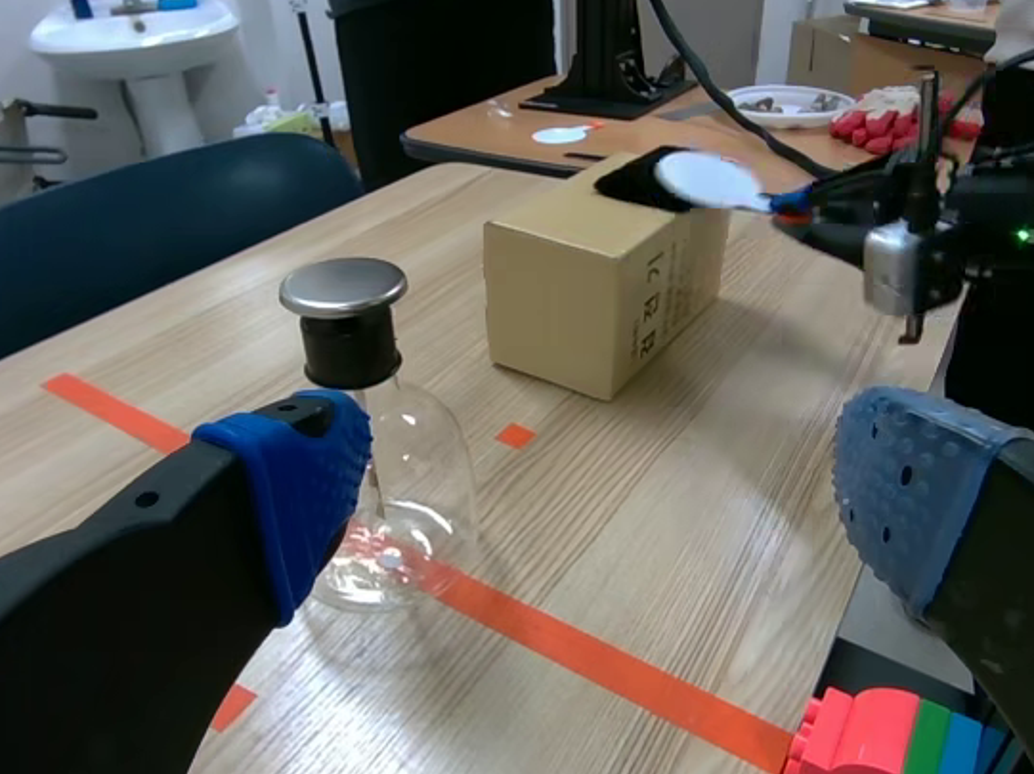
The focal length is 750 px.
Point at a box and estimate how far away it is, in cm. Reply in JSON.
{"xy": [595, 276], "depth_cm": 44.1}
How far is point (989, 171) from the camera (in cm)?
39.6
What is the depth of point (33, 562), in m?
0.069
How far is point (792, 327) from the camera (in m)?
0.556
